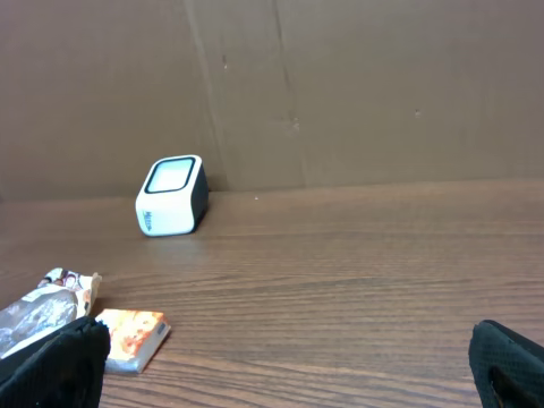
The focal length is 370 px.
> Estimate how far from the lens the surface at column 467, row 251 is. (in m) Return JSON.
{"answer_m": 0.403}
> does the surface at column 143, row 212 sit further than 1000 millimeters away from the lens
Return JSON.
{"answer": false}
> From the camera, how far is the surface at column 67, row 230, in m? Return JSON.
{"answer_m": 0.674}
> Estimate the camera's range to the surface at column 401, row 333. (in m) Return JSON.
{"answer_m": 0.318}
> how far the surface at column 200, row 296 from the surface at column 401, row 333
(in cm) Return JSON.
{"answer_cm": 22.4}
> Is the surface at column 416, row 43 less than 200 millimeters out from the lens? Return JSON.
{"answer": false}
